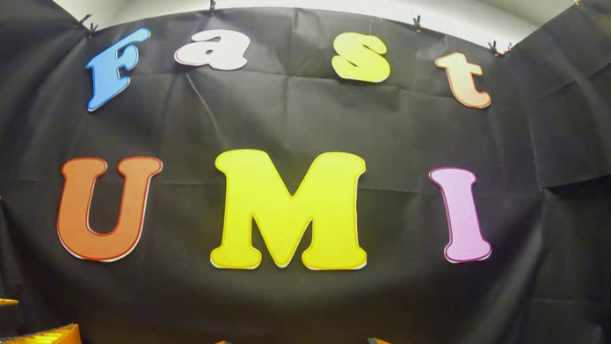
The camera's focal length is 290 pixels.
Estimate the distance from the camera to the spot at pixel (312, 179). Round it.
0.73 metres or so.

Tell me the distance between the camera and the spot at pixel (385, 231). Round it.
Maybe 0.71 metres.

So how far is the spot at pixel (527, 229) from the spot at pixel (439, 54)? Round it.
Roughly 0.84 metres in a straight line.

